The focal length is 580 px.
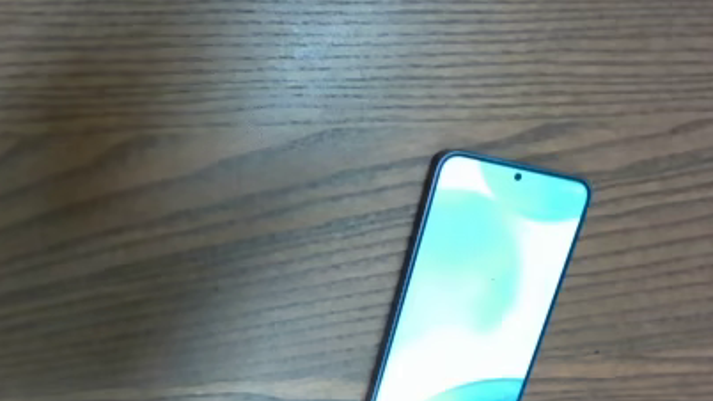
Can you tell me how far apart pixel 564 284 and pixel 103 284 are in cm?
22.2

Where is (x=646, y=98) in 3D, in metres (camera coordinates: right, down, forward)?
(0.132, -0.046, 0.289)

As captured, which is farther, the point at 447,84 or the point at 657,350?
the point at 657,350

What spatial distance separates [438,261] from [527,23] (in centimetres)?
11.1

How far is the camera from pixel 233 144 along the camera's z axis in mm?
248

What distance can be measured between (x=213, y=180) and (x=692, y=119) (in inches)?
8.89

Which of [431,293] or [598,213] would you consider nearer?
[431,293]

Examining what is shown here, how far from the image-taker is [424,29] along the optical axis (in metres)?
0.259

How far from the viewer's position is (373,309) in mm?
278

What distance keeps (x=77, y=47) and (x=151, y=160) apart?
0.054m

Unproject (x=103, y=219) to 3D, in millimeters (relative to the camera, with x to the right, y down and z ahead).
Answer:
(-111, 8, 241)

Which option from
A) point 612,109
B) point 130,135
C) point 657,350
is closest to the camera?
point 130,135

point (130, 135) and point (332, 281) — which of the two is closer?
point (130, 135)

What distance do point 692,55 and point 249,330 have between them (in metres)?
0.240

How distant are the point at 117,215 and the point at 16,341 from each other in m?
0.077

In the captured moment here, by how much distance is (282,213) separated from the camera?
0.259 meters

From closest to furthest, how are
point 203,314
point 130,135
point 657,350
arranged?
point 130,135 < point 203,314 < point 657,350

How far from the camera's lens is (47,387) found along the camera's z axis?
0.248 meters

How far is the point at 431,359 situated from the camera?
281mm

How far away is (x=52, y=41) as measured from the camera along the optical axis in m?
0.224

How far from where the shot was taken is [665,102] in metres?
0.291

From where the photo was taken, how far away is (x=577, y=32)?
0.901 ft

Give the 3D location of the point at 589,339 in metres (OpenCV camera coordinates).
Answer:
(0.118, 0.072, 0.309)
